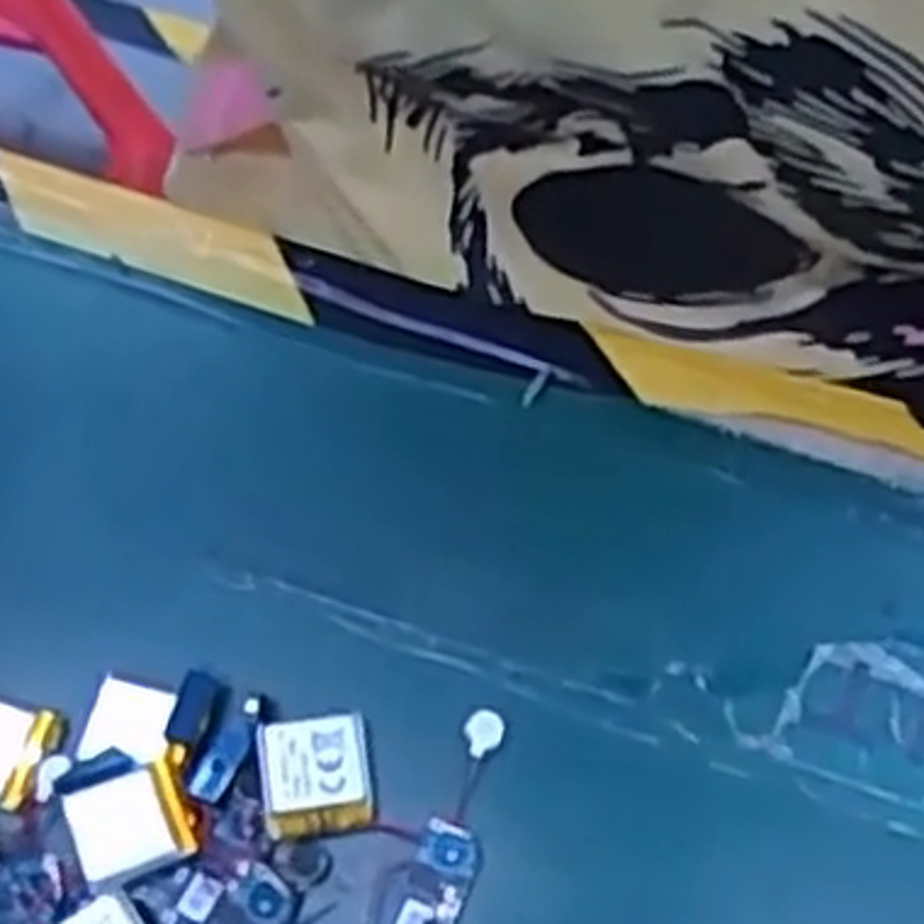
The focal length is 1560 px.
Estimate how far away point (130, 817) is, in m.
0.308
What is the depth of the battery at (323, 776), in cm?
31.7
